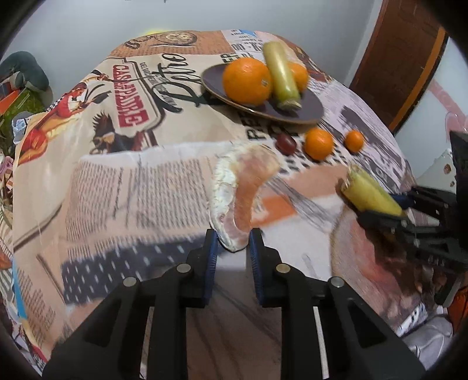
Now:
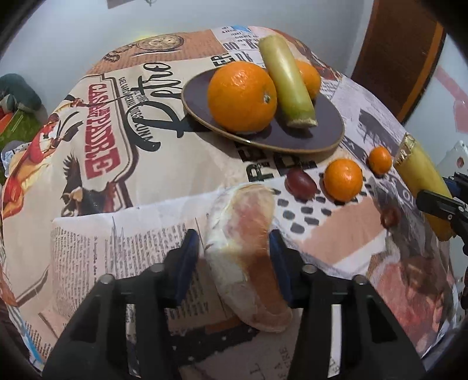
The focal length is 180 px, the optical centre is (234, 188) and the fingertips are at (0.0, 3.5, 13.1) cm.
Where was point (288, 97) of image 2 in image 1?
[280, 86]
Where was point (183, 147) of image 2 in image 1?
[200, 113]
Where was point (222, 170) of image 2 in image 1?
[229, 130]
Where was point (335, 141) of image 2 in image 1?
[314, 118]
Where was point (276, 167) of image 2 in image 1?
[268, 132]
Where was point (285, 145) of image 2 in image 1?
[277, 117]
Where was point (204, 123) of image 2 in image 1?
[220, 97]
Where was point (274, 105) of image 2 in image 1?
[269, 89]
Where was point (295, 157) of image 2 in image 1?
[282, 128]
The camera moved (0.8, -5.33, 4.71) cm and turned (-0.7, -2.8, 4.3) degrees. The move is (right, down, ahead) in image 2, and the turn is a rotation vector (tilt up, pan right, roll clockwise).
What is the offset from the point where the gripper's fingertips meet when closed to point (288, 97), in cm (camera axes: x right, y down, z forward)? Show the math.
Same point in image 1: (280, 86)
Lens distortion: too large to triangulate
Depth ≈ 15.0 cm
Right of the camera ≈ 5.1 cm
Down from the camera ≈ -8.6 cm
Offset = (right, down, depth) − fingertips = (5.1, -8.6, 15.0) − (0.0, 3.5, 13.1) = (5.1, -12.1, 1.9) cm
Would closing now pinch that exact spot? no
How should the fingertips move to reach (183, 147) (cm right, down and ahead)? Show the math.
Same point in image 1: (200, 113)
Lens distortion: too large to triangulate
Depth ≈ 15.6 cm
Right of the camera ≈ -4.6 cm
Down from the camera ≈ -3.7 cm
Offset = (right, down, depth) − fingertips = (-4.6, -3.7, 15.6) − (0.0, 3.5, 13.1) = (-4.6, -7.2, 2.5) cm
Would closing now pinch that exact spot? no
